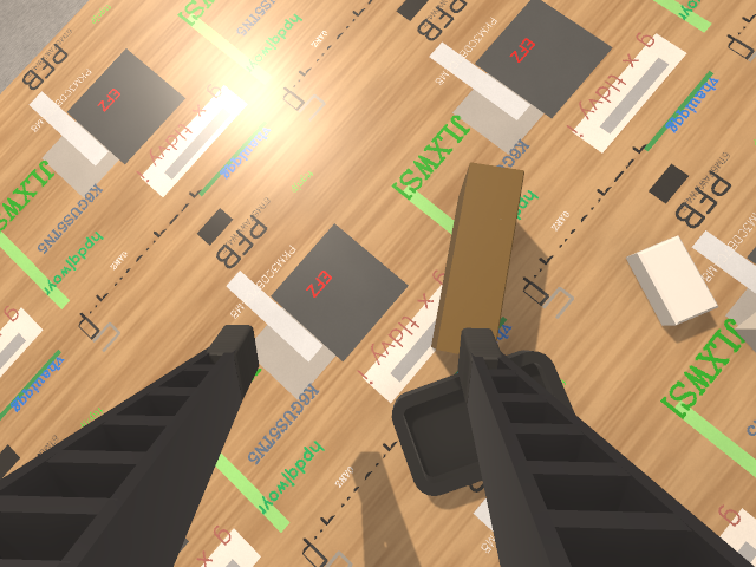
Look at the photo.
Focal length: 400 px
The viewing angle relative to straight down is 9 degrees.
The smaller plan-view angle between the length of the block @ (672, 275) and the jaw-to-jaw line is 66 degrees.
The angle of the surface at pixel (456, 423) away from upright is 90 degrees.
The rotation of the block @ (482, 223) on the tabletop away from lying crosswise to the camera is 79 degrees.
